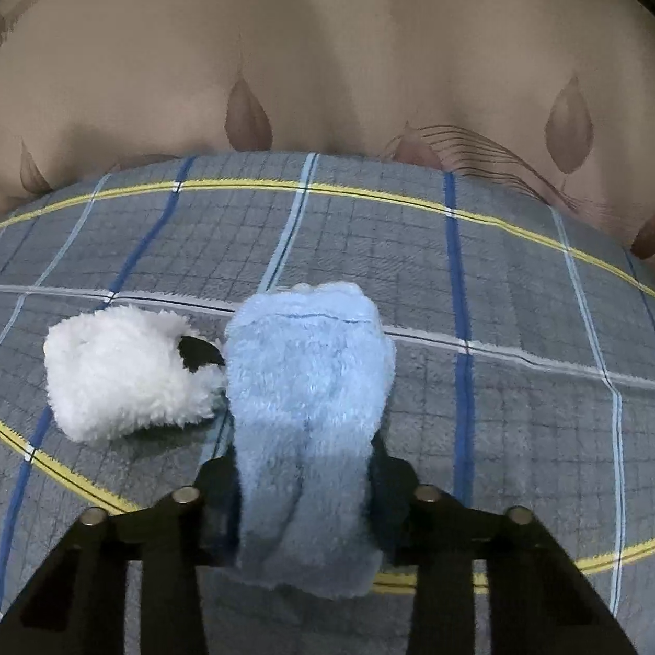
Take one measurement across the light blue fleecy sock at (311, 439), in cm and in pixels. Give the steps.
Real size ≈ 4.5 cm
Endpoints: (232, 439), (372, 440)
Apparent size = √((372 - 232)² + (440 - 439)²) = 140 px
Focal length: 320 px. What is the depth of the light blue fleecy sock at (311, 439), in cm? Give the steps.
Depth = focal length · real size / apparent size = 320 · 4.5 / 140 = 10.3 cm
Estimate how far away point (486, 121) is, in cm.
16.9
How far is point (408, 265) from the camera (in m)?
0.173
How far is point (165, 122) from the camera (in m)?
0.208
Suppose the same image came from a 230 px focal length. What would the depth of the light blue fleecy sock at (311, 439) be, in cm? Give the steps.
Depth = focal length · real size / apparent size = 230 · 4.5 / 140 = 7.4 cm
